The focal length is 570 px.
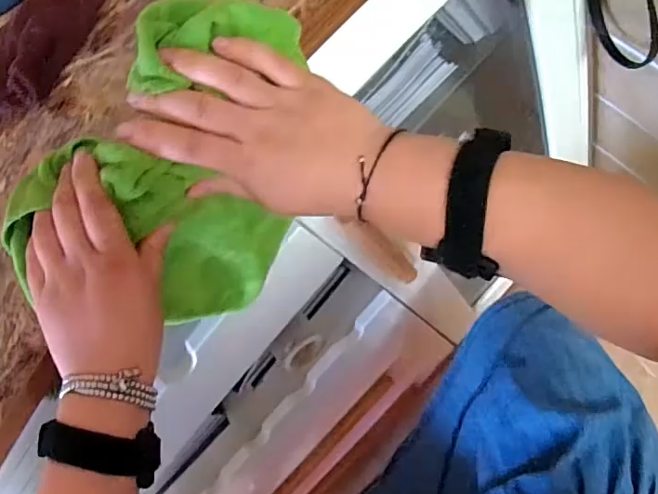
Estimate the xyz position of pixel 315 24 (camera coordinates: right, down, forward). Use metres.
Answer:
(-0.009, -0.140, 0.339)

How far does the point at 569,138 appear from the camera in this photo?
751 mm

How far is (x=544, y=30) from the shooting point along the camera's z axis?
0.532m

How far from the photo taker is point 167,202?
335 millimetres

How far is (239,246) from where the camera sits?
15.99 inches

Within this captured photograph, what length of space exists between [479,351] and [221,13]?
1.443 ft

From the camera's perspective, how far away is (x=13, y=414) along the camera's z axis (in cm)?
35.2

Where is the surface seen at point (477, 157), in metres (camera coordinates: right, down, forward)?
(0.077, -0.048, 0.292)

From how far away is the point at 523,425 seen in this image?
500mm

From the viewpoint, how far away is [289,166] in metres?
0.320

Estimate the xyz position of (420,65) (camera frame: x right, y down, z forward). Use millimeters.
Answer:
(94, -195, 580)

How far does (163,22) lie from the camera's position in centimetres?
30.1

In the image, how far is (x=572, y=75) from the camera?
0.631 metres
